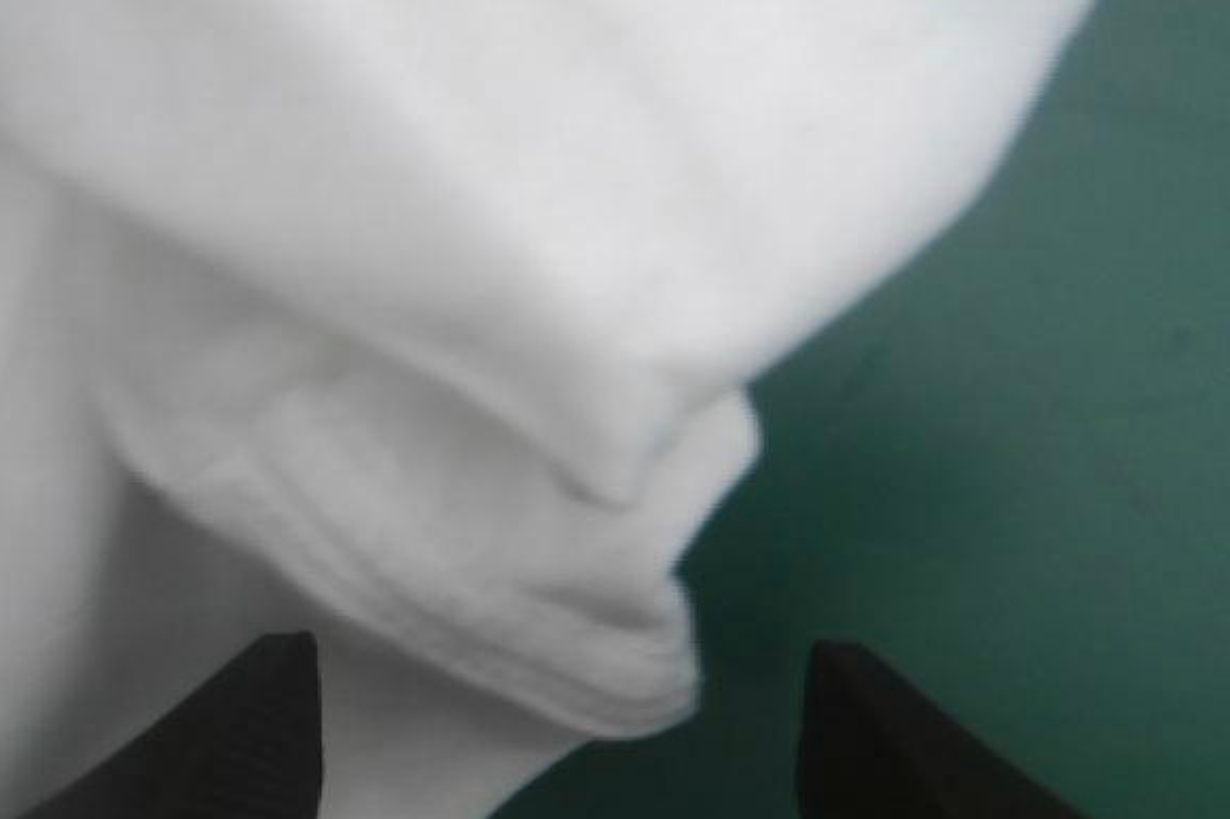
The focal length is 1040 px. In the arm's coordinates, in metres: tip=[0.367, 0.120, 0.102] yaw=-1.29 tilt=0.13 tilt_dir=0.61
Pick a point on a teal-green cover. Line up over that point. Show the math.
Teal-green cover: pixel (987, 496)
Going straight down, the gripper lands at: (566, 652)
Gap right in the image ≈ 0.052 m
Gap up in the image ≈ 0.022 m
Image right, in the arm's axes = (cos(yaw), sin(yaw)) = (cos(-1.29), sin(-1.29)) = (0.277, -0.961)
Image up, in the arm's axes = (-sin(yaw), cos(yaw)) = (0.961, 0.277)
Move = gap right × image right + gap up × image up = 0.052 × (0.277, -0.961) + 0.022 × (0.961, 0.277) = (0.036, -0.044) m
Goal = tip + move = (0.367, 0.120) + (0.036, -0.044) = (0.403, 0.076) m
Length of the move = √(0.036² + (-0.044)²) = 0.057 m
Lined up before the move (within 0.02 m)? 0.057 ≥ 0.02, so no
